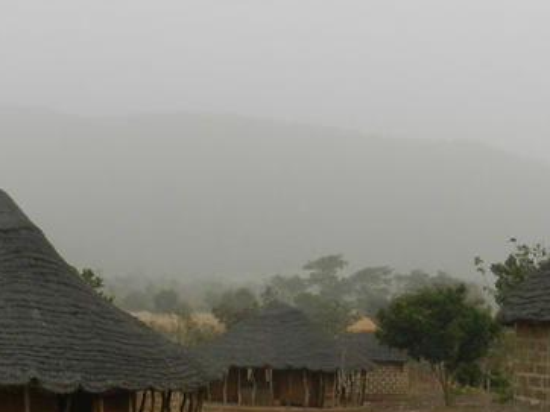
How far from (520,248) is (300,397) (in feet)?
35.8

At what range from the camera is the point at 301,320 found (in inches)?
1584

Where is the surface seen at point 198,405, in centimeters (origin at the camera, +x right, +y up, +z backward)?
(-156, -405, -1868)

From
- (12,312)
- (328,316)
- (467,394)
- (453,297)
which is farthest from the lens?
(328,316)

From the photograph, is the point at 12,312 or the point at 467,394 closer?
the point at 12,312

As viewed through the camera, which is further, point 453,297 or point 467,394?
point 467,394

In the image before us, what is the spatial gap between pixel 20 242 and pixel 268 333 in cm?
2184

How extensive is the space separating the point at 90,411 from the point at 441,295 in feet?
74.7

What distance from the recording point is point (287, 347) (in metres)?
38.2

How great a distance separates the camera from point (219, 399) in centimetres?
3871

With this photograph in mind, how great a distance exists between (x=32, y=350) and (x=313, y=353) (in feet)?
78.0

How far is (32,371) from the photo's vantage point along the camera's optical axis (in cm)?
1471

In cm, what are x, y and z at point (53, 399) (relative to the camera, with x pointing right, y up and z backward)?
(-384, -336, -1590)

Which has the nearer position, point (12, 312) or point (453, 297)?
point (12, 312)

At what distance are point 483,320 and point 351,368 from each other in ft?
18.8

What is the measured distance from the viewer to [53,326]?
53.2 feet

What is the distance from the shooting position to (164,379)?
637 inches

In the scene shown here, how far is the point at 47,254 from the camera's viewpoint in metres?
18.4

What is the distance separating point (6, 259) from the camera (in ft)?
58.0

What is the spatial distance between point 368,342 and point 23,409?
31.0 metres

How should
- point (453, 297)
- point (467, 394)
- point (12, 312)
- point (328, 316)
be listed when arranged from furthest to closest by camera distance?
point (328, 316) > point (467, 394) > point (453, 297) > point (12, 312)

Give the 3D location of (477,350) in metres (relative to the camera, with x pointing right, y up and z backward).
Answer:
(8.10, -5.83, -37.40)

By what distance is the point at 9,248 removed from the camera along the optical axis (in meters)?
17.9
